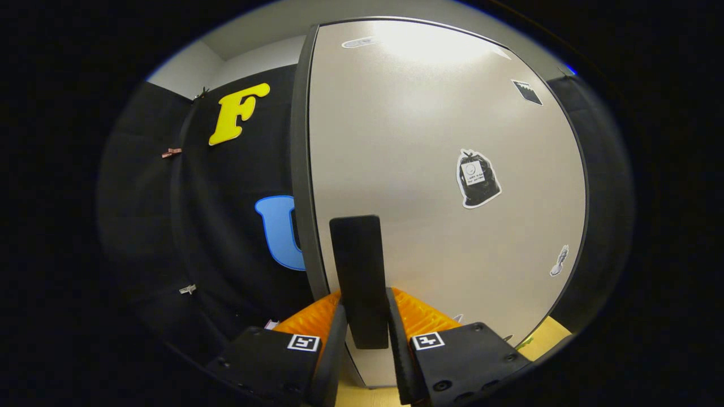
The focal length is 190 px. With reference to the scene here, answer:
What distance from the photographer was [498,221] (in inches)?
5.90

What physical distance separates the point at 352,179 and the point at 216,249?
2.295 ft

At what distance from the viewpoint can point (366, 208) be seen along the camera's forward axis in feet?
0.472

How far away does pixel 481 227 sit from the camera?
145 mm

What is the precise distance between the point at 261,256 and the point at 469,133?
2.217 ft

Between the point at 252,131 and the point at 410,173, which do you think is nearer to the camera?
the point at 410,173

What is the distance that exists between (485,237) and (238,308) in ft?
2.834

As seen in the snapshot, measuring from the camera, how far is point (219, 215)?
52.7 cm

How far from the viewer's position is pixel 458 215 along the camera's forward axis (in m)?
0.142

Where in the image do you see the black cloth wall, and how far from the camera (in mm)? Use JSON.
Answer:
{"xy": [226, 237], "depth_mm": 530}

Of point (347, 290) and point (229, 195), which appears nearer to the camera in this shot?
point (347, 290)

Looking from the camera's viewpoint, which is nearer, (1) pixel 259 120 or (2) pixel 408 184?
(2) pixel 408 184

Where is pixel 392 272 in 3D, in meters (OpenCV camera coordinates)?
(0.022, 0.059, 0.145)

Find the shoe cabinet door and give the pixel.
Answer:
[418, 135]

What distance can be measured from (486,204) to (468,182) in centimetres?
3.4

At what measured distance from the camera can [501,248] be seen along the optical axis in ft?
0.502

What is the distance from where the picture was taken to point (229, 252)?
53.1cm

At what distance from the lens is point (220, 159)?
531 mm

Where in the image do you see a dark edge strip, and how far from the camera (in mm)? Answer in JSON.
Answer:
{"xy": [300, 169], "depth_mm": 141}

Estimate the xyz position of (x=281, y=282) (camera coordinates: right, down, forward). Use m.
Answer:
(-0.301, 0.294, 0.565)

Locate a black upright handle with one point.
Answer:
(357, 265)
